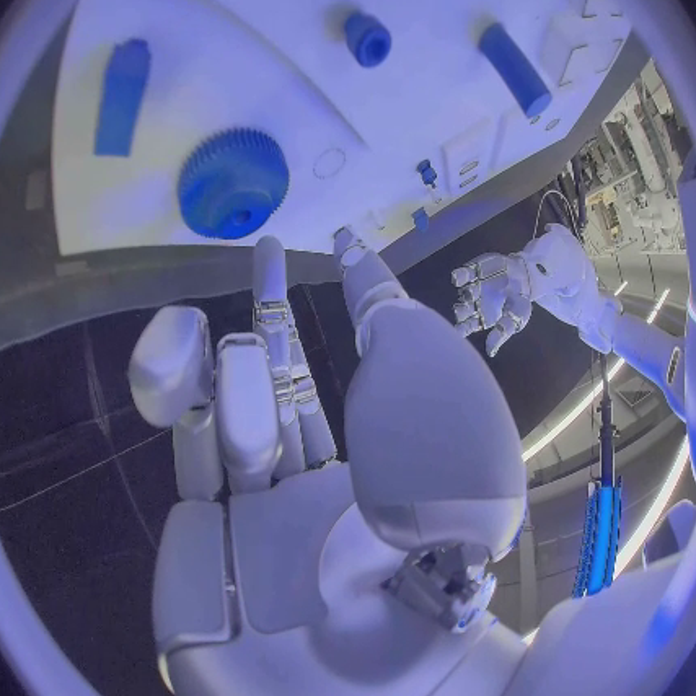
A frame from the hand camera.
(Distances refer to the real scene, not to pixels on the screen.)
How far would I have to move to get from the spot at pixel column 493, row 157 to the spot at pixel column 300, row 140 in a straight line? -> 23 cm
How far back from the lens is the spot at pixel column 426, row 140? -> 14 cm
the spot at pixel column 227, row 263 or the spot at pixel column 308, row 191 nearer to camera -> the spot at pixel column 308, row 191
